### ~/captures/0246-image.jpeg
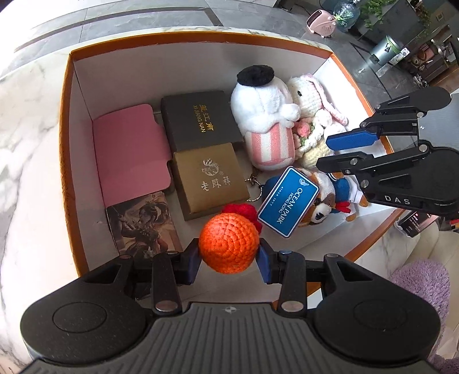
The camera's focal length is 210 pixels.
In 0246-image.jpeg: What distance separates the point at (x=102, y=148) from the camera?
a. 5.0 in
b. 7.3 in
b
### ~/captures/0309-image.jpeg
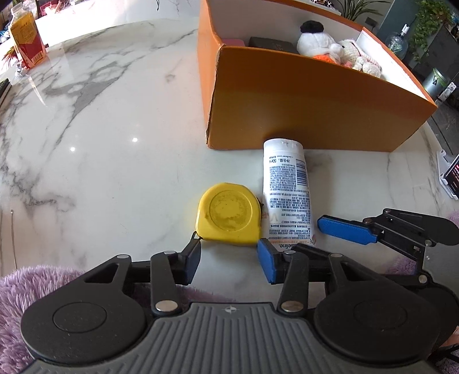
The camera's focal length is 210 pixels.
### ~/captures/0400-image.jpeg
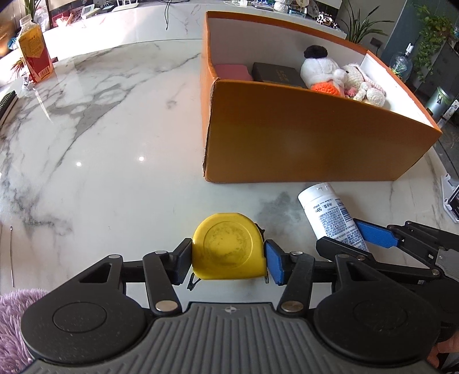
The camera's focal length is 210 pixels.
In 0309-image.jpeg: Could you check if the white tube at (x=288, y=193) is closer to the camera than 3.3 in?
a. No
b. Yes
a
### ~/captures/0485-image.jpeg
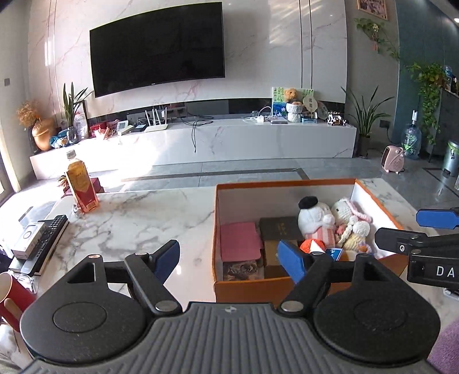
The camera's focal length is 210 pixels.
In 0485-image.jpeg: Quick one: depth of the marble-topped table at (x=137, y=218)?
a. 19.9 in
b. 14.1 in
a
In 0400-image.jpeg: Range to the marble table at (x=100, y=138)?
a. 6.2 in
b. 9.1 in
b
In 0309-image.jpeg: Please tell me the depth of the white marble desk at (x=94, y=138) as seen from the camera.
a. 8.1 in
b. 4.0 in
a
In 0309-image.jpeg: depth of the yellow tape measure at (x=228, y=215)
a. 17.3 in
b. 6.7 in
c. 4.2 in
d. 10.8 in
b
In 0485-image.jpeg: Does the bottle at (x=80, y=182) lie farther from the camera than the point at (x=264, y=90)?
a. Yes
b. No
b
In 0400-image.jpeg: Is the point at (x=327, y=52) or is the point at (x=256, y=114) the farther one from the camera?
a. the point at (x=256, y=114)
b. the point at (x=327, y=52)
b
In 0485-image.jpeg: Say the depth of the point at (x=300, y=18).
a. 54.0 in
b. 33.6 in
a
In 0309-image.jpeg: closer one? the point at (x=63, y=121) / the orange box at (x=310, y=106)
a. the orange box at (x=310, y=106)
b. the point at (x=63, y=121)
a
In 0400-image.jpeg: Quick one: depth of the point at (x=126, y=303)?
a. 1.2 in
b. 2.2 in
b
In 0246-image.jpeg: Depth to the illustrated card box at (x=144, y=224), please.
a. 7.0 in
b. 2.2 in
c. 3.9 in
a
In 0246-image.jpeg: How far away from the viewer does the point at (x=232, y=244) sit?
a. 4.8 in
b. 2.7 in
a
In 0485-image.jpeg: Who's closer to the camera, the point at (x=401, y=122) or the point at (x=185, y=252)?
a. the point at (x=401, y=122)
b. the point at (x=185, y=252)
b
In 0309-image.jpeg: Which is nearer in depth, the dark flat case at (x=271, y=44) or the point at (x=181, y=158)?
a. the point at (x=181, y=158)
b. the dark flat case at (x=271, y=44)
a
